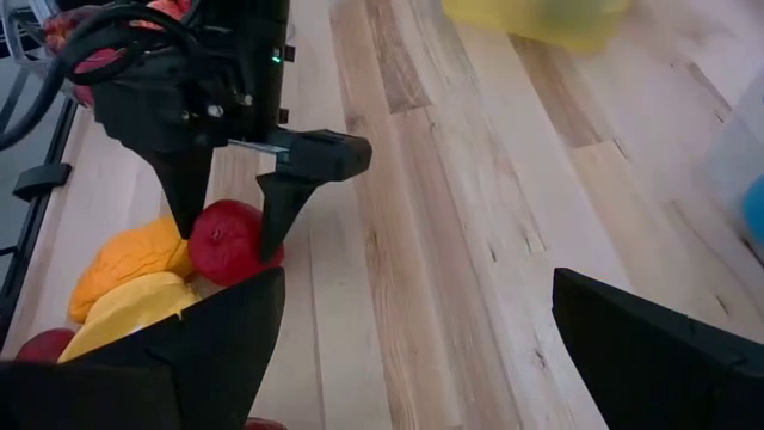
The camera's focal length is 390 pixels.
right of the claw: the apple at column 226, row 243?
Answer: nope
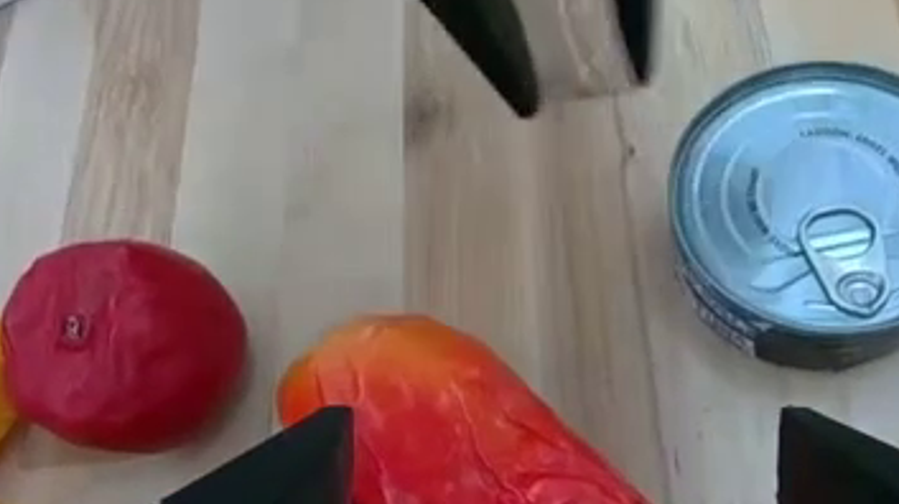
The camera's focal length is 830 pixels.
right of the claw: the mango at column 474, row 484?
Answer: nope
